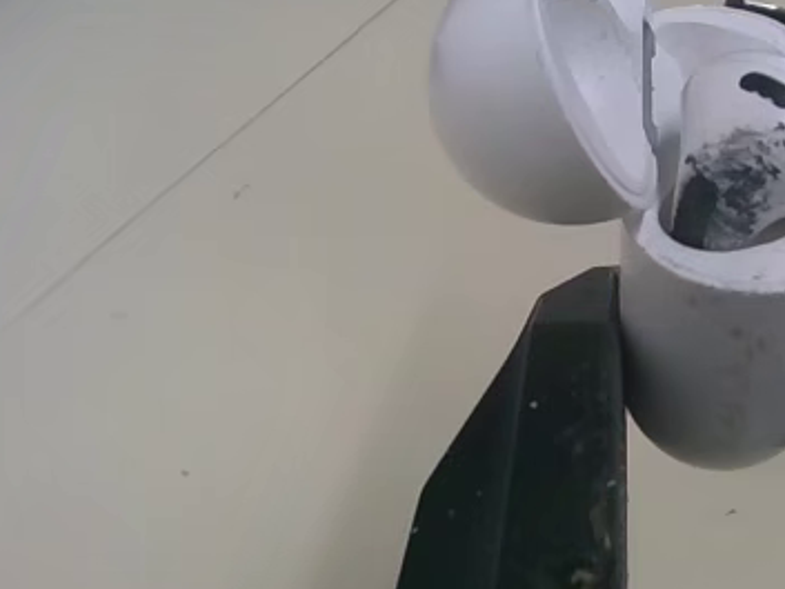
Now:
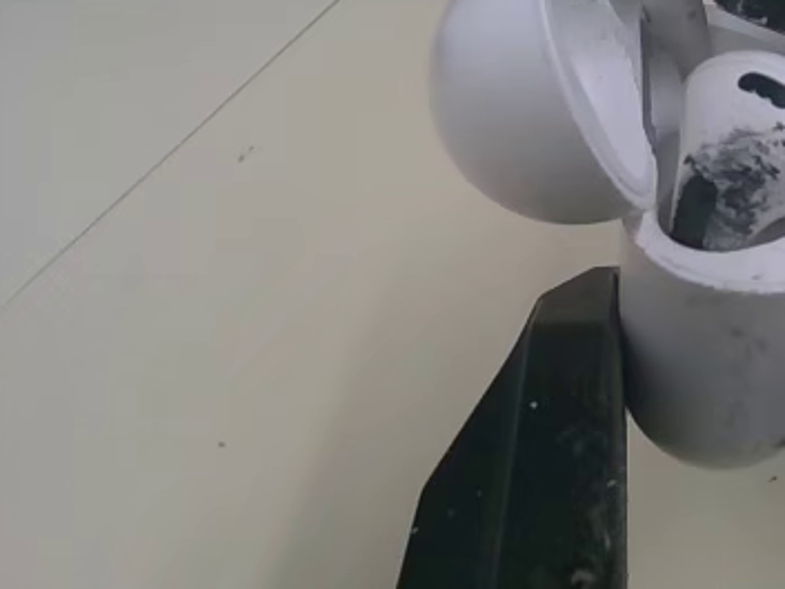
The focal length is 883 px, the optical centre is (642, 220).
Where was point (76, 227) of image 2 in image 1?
[76, 265]
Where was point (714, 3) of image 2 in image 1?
moved
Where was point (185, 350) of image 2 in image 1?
[168, 385]
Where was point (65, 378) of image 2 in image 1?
[50, 413]
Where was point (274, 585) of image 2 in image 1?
out of view
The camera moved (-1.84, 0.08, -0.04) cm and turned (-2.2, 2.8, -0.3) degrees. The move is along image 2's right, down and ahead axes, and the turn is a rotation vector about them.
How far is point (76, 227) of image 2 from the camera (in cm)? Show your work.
Same point in image 1: (76, 265)
Lens distortion: small
With the camera's turn undone = (76, 265) rotated by (2.2, -2.8, 0.3) degrees = (14, 229)
Disparity in x = 14 - 76 = -62 px
Pixels from centre = 14 - 642 = -628 px
Depth = (focal length * move right - pixels from centre * move ahead) / disparity = (883 * (-1.84) - (-628) * (-0.04)) / (-62) = (-1624.72 - 25.12) / (-62) = -1649.84 / (-62) = 26.6 cm
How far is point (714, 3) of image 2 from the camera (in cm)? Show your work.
Same point in image 1: it moved, so can't triangulate
Depth by eye ~ 9.1 cm
